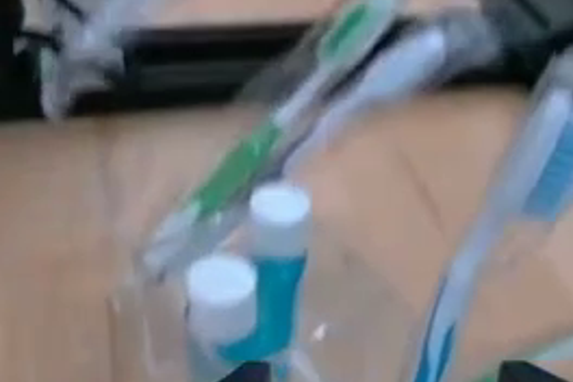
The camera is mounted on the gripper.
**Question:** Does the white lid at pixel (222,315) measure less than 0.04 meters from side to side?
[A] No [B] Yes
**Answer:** [B] Yes

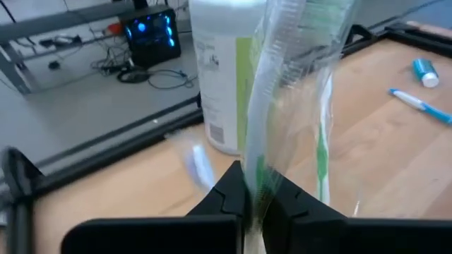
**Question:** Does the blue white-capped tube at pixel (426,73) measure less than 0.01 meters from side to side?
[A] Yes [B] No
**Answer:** [B] No

